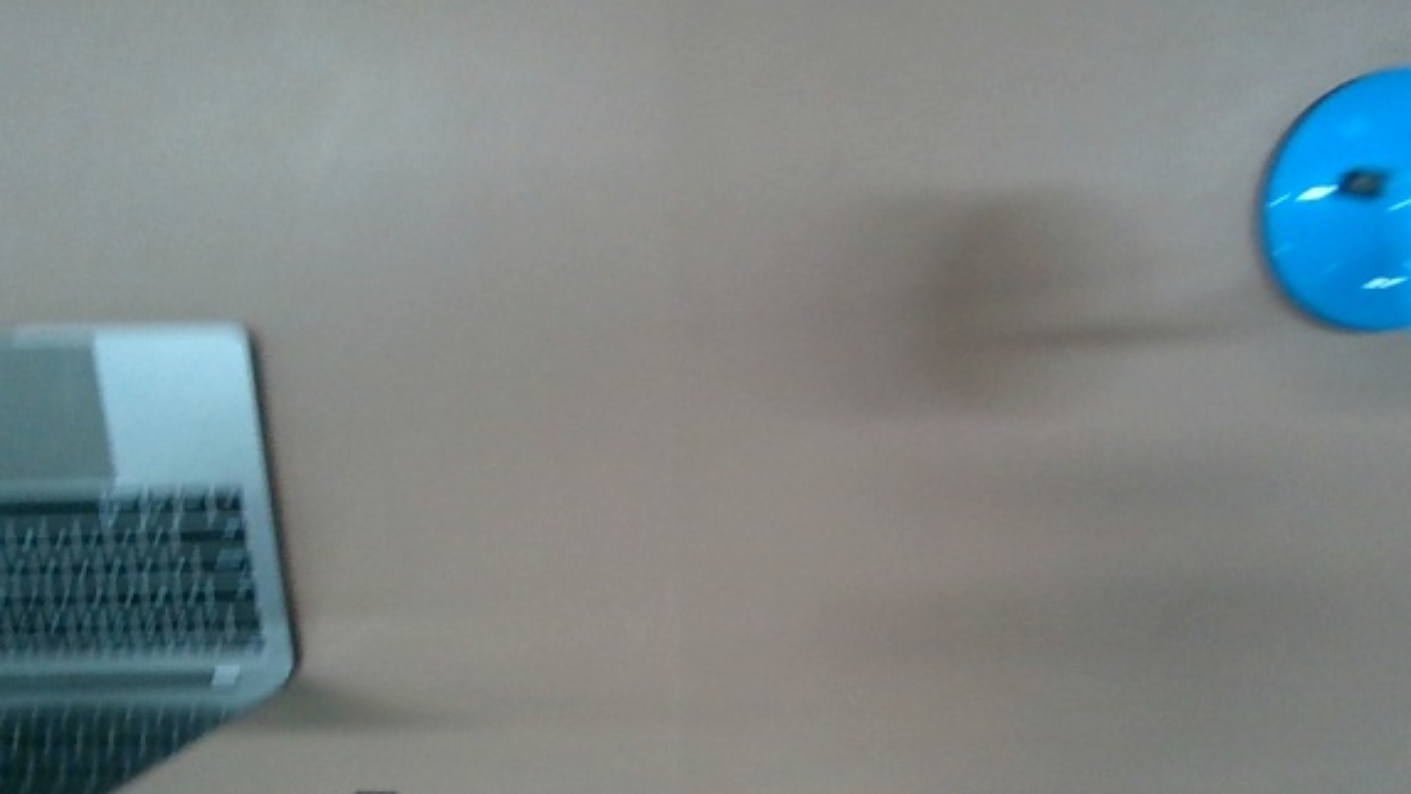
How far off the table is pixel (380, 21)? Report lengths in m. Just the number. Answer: 0.000
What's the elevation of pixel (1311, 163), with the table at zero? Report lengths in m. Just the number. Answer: 0.018
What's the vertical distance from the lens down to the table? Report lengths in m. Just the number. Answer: 0.540
